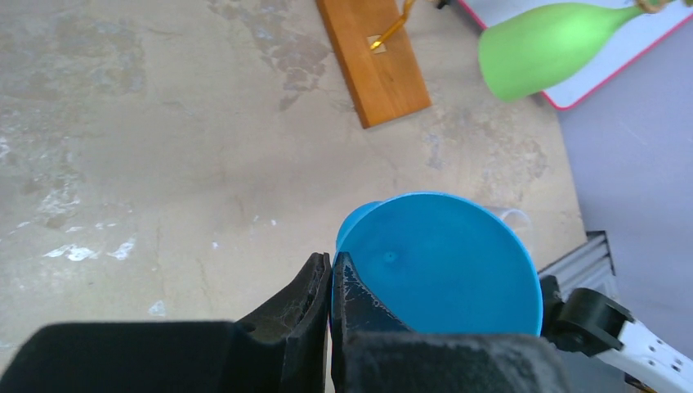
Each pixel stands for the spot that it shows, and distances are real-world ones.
Question: How far off is pixel 37,178 from pixel 613,341? A rough figure will do.
Answer: 27 inches

Question: For this image, determine the depth of pixel 613,341. A rough figure will do.
Answer: 18 inches

Question: Between pixel 135,146 and pixel 638,25, what's the distance? A rough figure will do.
Answer: 30 inches

Question: Say how far pixel 435,91 is from pixel 304,318. A rough figure will do.
Answer: 21 inches

Question: Report the depth value at pixel 135,146. A rough figure will do.
Answer: 14 inches

Question: what is distance of pixel 37,178 to the camera
A rough figure will do.
Answer: 13 inches

